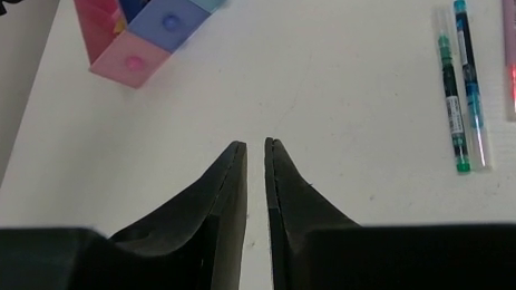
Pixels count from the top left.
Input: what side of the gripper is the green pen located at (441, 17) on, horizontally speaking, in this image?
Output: Right.
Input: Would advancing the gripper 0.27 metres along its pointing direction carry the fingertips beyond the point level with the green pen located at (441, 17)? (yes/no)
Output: Yes.
